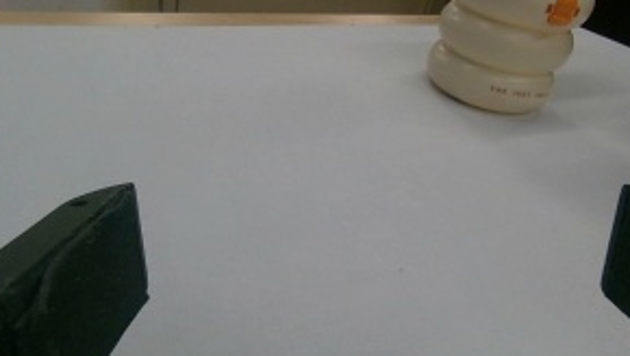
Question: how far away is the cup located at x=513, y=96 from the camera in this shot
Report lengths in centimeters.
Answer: 35.1cm

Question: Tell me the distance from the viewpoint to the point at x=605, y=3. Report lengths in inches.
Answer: 29.9in

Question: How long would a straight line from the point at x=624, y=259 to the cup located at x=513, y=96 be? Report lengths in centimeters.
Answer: 28.4cm

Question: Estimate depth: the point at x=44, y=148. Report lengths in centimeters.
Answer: 23.8cm

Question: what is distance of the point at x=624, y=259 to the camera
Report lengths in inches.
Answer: 3.6in

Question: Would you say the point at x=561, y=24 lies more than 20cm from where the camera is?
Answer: Yes

